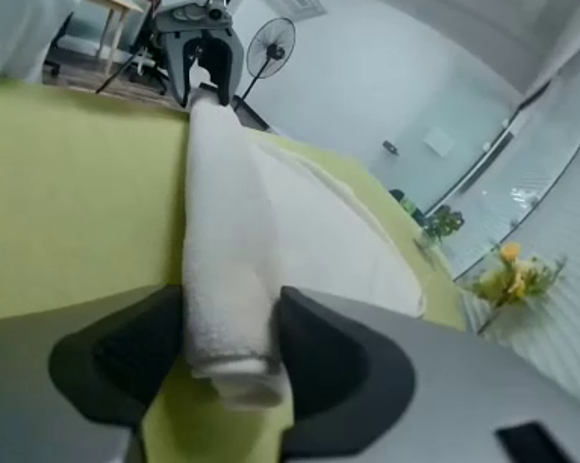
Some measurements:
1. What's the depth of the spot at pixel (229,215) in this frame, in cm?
About 12.5cm.
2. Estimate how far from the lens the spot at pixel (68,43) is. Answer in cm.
About 107.5cm.
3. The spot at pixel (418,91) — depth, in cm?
About 225.5cm.
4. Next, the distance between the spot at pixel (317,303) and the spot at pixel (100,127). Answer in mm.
About 202mm.
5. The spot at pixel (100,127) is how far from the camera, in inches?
About 5.2in.
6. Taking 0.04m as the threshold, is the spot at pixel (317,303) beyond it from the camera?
Yes.
